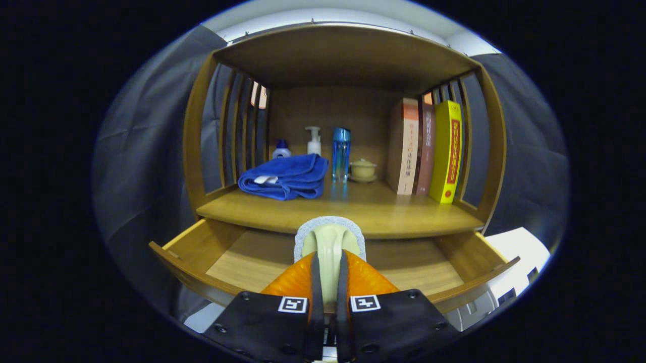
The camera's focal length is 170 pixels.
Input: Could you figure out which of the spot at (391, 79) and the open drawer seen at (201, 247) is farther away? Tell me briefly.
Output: The more distant is the spot at (391, 79).
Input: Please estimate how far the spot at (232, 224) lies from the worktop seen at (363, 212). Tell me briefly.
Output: Roughly 28.9cm in a straight line.
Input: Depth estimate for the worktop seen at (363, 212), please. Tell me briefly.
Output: Looks like 28.5cm.
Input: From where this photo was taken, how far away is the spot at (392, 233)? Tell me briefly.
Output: Approximately 21.1cm.
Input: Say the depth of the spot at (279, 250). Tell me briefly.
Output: Its depth is about 32.1cm.
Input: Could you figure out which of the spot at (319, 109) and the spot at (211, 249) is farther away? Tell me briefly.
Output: That's the spot at (319, 109).
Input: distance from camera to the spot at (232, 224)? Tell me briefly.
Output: Close to 32.7cm.
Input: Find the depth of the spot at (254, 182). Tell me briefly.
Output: It's about 34.2cm away.
